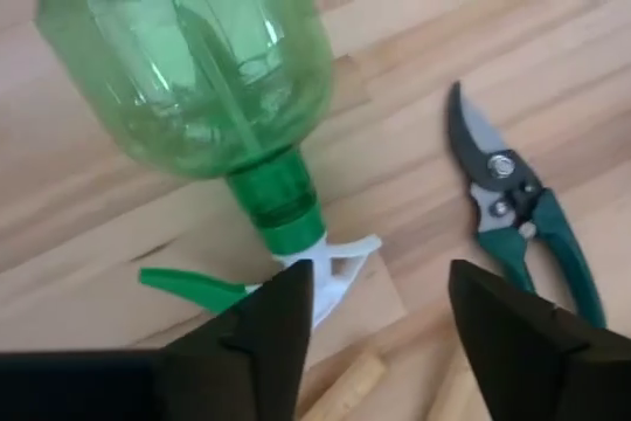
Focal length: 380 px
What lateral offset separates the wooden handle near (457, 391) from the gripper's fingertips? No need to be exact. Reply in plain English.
From here, 2 inches to the right.
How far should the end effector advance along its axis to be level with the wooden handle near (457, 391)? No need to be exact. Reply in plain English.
The wooden handle near (457, 391): 2 inches.
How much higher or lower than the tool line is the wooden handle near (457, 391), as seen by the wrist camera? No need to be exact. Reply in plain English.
Just 4 inches down.
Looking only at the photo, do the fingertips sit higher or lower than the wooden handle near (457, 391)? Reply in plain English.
The fingertips are higher in the photo.
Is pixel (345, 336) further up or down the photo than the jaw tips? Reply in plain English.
In the photo, pixel (345, 336) appears further down.
